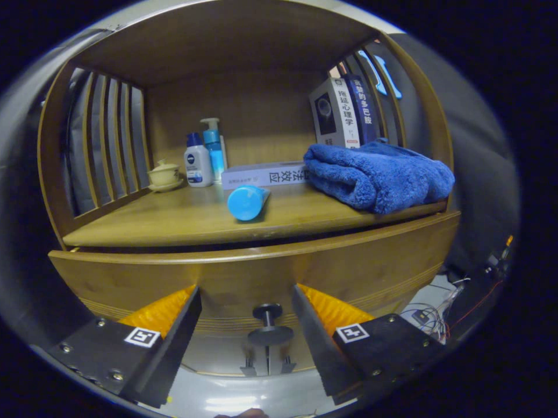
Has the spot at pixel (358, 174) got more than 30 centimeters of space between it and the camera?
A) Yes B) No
B)

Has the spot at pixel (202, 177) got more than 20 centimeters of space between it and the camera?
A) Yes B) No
A)

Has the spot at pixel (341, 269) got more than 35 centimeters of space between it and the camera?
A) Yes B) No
B)

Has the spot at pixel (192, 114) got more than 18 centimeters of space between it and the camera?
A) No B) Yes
B)

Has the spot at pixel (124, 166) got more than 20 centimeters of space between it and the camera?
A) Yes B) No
A)

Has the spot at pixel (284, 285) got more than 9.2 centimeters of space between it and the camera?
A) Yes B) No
A)

